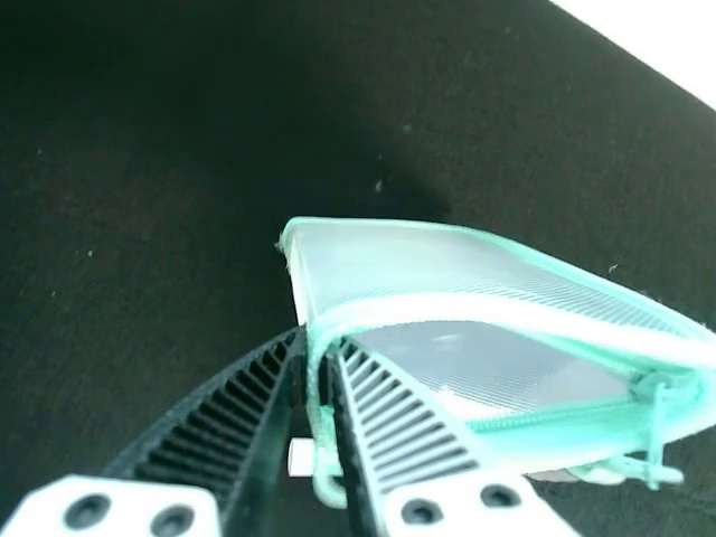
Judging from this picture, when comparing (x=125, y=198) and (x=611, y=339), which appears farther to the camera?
(x=125, y=198)

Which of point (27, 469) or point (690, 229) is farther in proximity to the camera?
point (690, 229)

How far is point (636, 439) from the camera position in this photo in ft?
0.55

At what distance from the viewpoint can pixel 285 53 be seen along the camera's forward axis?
286 mm

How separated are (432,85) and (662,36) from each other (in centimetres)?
16.7

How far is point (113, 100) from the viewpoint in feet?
0.88

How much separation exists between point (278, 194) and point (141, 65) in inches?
3.84

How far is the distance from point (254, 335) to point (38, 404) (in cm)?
11.4

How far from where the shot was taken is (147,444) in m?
0.09

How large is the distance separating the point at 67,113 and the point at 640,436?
0.959 ft

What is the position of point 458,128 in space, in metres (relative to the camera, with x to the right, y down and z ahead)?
(0.067, -0.081, 0.308)

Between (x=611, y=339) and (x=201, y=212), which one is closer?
(x=611, y=339)

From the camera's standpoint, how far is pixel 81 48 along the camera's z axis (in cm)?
26.5

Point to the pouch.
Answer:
(470, 324)

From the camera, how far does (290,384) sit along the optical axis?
4.73 inches

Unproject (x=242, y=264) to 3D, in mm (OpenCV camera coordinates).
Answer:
(-58, 1, 283)

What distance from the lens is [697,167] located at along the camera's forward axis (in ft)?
1.12

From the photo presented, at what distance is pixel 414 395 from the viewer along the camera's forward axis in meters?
0.10
